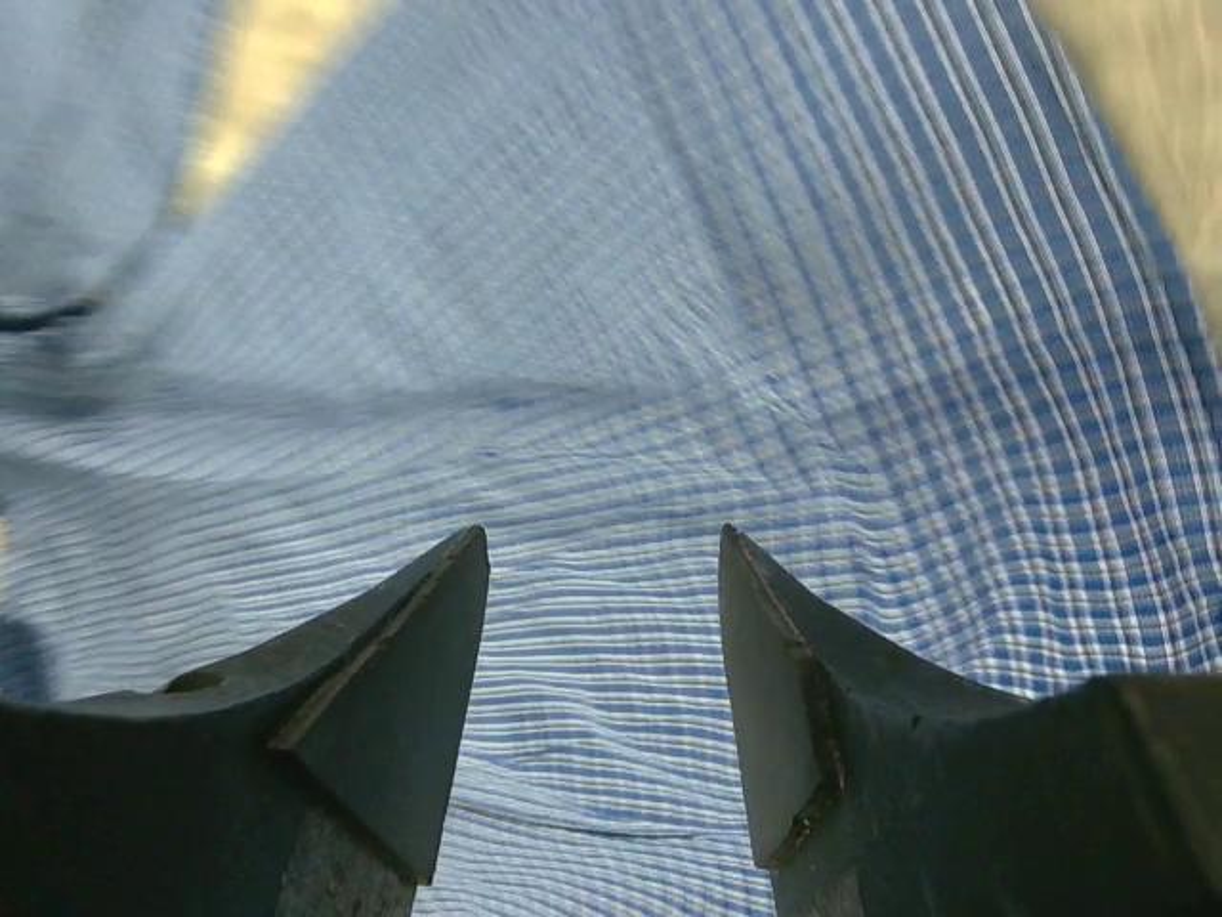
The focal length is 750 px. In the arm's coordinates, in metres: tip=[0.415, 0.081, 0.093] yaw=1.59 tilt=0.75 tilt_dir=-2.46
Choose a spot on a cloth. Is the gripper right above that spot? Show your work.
Cloth: pixel (600, 281)
Where the gripper would land: (751, 444)
Gap right in the picture ≈ -0.049 m
Gap up in the picture ≈ 0.044 m
Picture right, in the arm's axes = (cos(yaw), sin(yaw)) = (cos(1.59), sin(1.59)) = (-0.019, 1.000)
Picture up, in the arm's axes = (-sin(yaw), cos(yaw)) = (-1.000, -0.019)
Move = gap right · picture right + gap up · picture up = -0.049 · (-0.019, 1.000) + 0.044 · (-1.000, -0.019) = (-0.043, -0.050) m
New position = tip + move = (0.415, 0.081) + (-0.043, -0.050) = (0.372, 0.031) m
Distance to move = √((-0.043)² + (-0.050)²) = 0.066 m
Lined up (within 0.02 m)? 0.066 ≥ 0.02, so no
